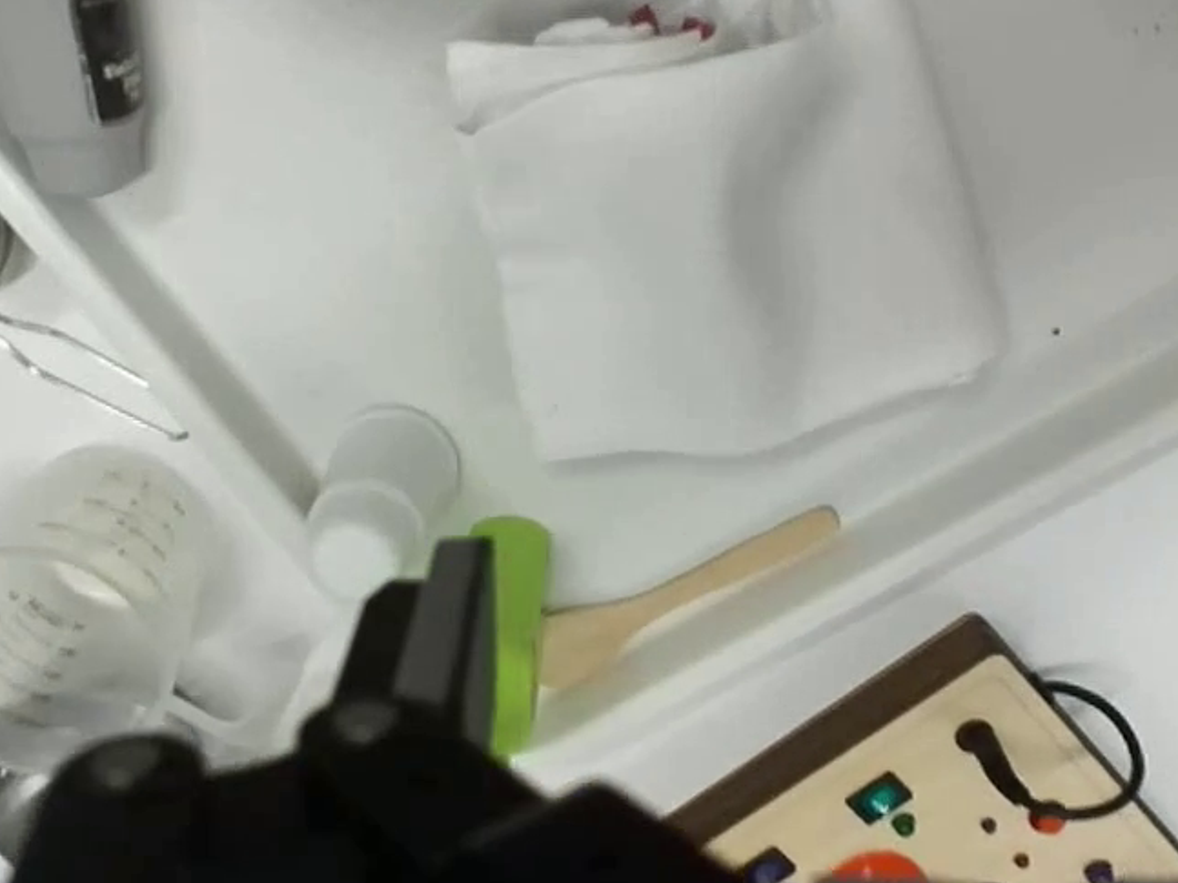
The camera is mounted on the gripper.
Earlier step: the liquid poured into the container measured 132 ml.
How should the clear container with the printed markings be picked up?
Grip it gently around its sides and keep it upright in case there is something inside.

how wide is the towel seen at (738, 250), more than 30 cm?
no

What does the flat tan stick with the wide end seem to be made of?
Wood, by the look of it

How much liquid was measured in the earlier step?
132 ml

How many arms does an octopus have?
An octopus has eight arms.

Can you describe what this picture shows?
A black gripper is over a white surface with a folded white cloth, a tan spatula-like stick, a bright green object, some containers, and a panel with buttons and lights.

